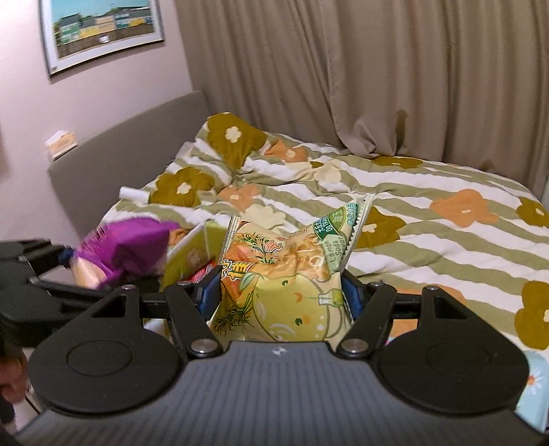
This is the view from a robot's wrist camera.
Operator: please estimate depth for the lemon-soda chips bag seen at (x=285, y=274)
A rough figure will do.
Robot: The lemon-soda chips bag seen at (x=285, y=274) sits about 109 mm away.
Operator: How far is the lemon-soda chips bag seen at (x=285, y=274) to the spot at (x=222, y=28)? A rough figure will do.
Robot: roughly 1576 mm
Operator: depth from camera for the spot at (x=81, y=182)
A rough figure will do.
Robot: Close to 916 mm.
Operator: Calculate the distance from the spot at (x=234, y=161) to the spot at (x=453, y=62). A rough figure will do.
Robot: Best guess: 1185 mm.
Operator: Less than 600 mm between the lens and the spot at (x=234, y=161)?
Robot: no
